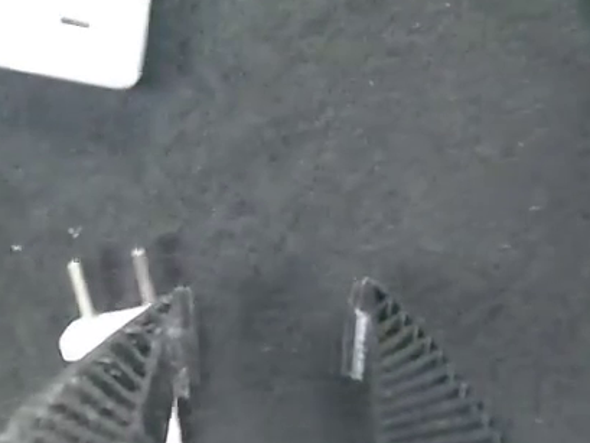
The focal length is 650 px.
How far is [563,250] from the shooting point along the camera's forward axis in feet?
0.508

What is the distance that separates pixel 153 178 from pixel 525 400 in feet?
0.330

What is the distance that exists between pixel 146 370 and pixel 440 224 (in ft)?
0.249

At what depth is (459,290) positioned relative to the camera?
0.152 metres

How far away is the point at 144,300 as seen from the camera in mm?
140

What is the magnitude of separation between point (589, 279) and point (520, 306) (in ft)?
0.058

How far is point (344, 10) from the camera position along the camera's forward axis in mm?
139

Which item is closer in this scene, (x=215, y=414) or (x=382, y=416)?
(x=382, y=416)

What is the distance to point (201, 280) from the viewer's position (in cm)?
14.1

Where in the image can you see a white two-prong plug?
[93, 331]

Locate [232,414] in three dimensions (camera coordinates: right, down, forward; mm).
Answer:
(-14, 43, 147)

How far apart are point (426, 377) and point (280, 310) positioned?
0.048 meters

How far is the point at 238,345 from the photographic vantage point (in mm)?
145

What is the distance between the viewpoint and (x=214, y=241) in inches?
5.54

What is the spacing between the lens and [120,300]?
139mm

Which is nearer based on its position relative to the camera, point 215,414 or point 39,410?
point 39,410

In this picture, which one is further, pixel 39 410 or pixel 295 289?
pixel 295 289

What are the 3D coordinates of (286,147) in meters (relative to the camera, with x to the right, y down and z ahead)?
(-0.002, -0.016, 0.141)
